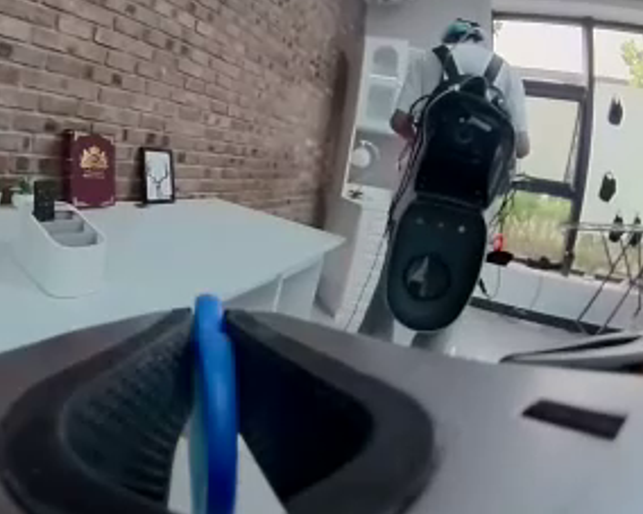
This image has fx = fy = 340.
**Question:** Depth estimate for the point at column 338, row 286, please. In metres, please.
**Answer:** Around 2.486m

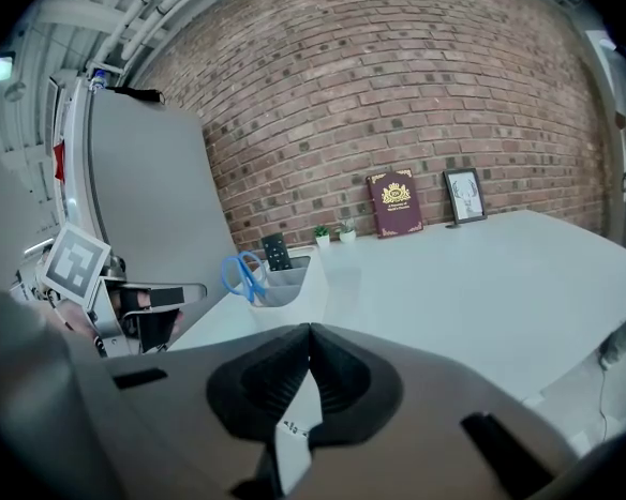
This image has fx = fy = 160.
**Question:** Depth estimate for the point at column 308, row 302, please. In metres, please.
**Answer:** Around 0.228m

